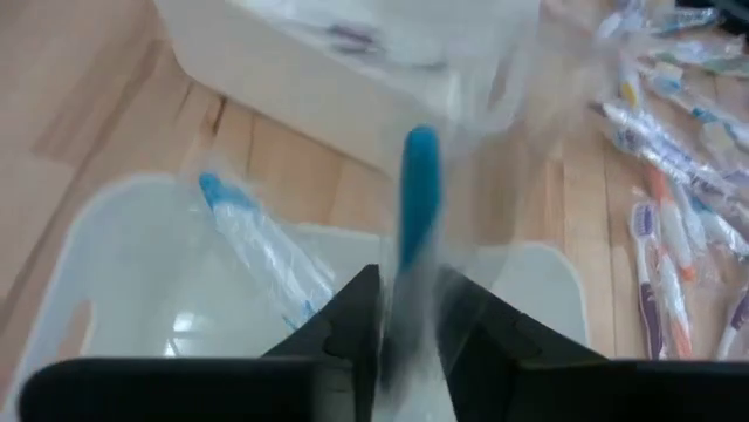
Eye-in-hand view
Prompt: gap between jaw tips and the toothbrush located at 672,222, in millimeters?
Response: 329 mm.

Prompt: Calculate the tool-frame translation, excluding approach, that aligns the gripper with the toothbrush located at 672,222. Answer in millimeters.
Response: Right: 246 mm / down: 62 mm.

